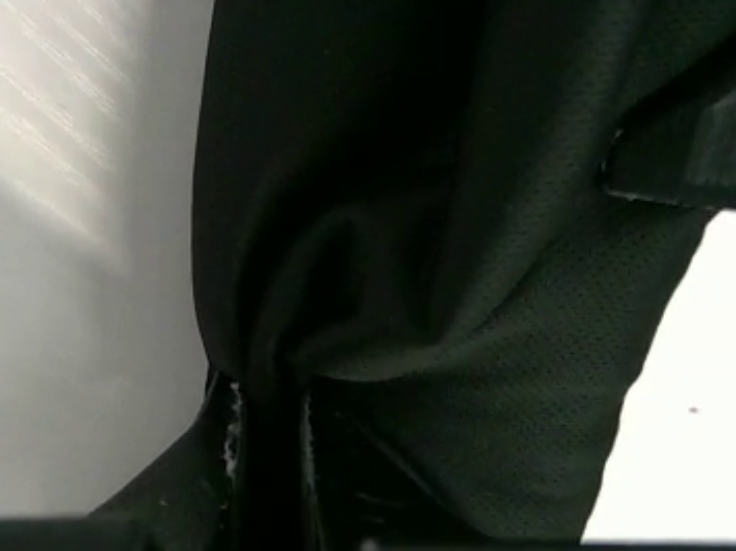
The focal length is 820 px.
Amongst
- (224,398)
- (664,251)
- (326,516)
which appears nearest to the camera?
(326,516)

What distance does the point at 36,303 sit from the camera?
0.437ft

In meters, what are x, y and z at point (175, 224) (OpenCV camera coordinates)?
(-0.033, -0.009, 0.138)

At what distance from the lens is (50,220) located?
0.128m

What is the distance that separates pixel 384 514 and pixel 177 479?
24mm

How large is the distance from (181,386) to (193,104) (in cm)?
5.4

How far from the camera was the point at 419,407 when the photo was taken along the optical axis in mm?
154

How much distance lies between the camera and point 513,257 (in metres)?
0.138

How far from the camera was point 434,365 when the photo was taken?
14.8cm

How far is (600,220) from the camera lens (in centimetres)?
15.1

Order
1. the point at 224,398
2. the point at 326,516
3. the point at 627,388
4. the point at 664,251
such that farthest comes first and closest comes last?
the point at 627,388, the point at 664,251, the point at 224,398, the point at 326,516

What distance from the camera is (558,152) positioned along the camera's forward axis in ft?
0.431

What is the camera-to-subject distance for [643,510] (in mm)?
228

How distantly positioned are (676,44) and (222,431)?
0.316 ft

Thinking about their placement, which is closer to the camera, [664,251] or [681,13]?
[681,13]

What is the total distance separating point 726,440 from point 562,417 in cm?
8.3

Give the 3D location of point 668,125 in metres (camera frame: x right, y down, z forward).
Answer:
(0.044, -0.022, 0.126)

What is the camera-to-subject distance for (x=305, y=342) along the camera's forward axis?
12.7cm

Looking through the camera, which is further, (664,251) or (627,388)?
(627,388)

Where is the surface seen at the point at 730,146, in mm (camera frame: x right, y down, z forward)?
(53, -19, 124)

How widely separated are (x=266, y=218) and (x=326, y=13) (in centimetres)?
3.2

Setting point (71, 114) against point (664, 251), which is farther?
point (664, 251)

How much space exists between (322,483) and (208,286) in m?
0.046
